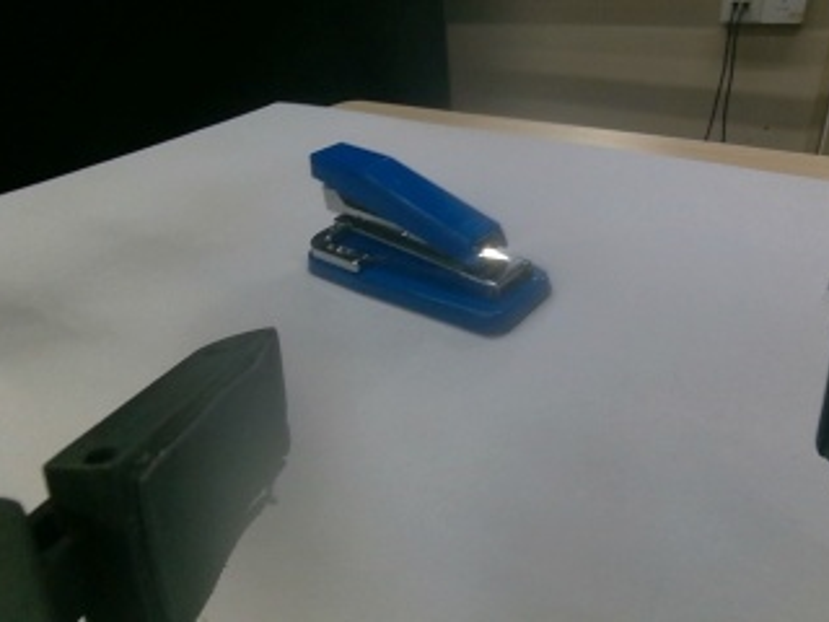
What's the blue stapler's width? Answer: approx. 5.8cm
